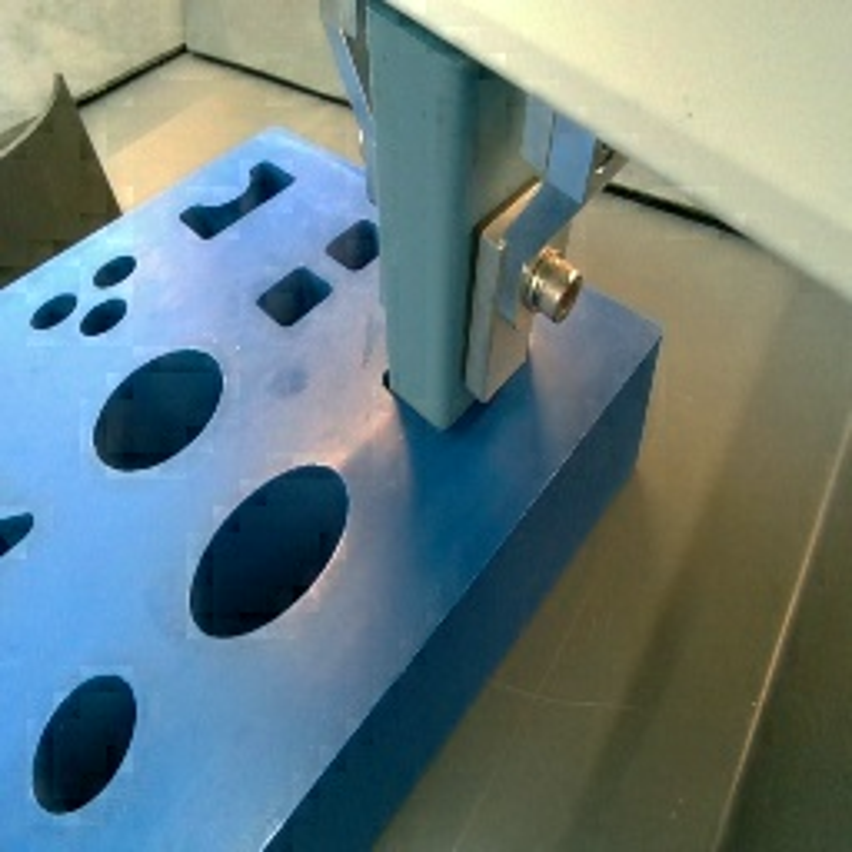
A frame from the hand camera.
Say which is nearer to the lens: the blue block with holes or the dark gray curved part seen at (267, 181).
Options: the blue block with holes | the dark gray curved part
the blue block with holes
